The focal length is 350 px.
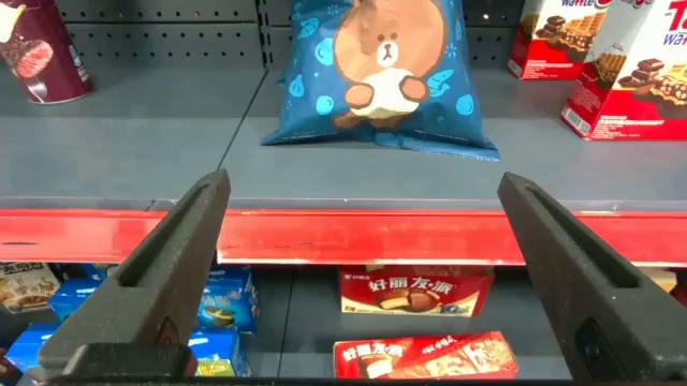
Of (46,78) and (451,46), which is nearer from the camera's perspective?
(451,46)

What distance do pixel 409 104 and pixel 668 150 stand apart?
0.239 meters

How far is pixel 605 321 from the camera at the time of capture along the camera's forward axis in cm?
7.3

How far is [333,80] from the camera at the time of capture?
276 millimetres

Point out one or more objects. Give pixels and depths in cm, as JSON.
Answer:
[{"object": "blue bag", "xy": [382, 69], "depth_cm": 26.8}]

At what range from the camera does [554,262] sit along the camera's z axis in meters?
0.092

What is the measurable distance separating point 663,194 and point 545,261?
0.246m

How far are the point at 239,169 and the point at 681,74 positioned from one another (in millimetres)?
370

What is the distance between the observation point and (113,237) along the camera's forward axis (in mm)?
264

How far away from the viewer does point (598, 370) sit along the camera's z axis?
0.076 m

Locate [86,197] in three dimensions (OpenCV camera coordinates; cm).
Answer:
(-19.8, 0.3, 26.7)

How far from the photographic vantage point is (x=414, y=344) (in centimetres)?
48.7

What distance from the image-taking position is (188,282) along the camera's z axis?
8.8 centimetres

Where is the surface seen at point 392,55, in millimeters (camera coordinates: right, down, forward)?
(38, -106, 265)

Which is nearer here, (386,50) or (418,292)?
(386,50)

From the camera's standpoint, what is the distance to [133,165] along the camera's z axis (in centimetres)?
29.8

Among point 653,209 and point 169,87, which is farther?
point 169,87

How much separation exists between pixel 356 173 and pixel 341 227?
2.11 inches
